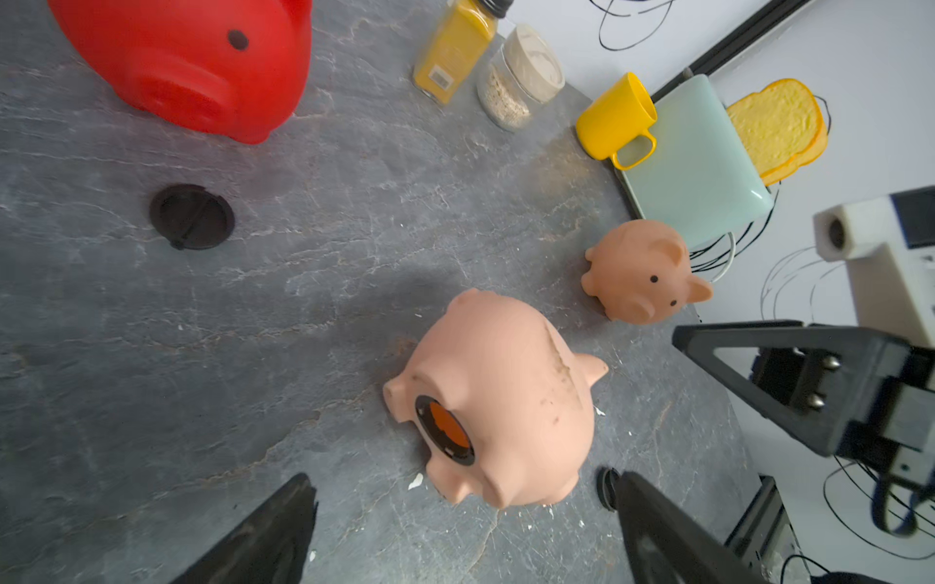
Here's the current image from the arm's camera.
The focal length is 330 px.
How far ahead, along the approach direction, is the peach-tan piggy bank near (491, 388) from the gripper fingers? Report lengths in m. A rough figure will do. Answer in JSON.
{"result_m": 0.06}
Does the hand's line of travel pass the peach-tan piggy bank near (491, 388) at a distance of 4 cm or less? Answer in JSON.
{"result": true}
